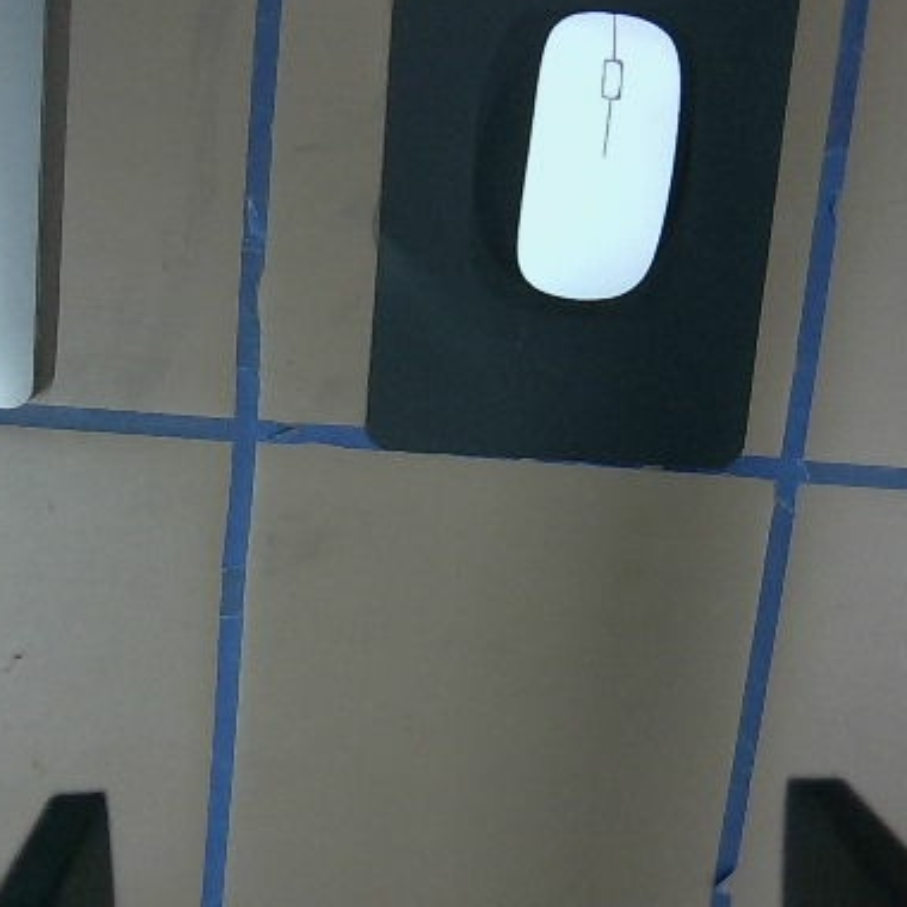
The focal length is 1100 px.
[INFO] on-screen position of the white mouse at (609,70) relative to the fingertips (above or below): Above.
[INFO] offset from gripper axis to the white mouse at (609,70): Right: 9 centimetres; up: 17 centimetres.
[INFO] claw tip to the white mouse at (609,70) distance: 34 centimetres.
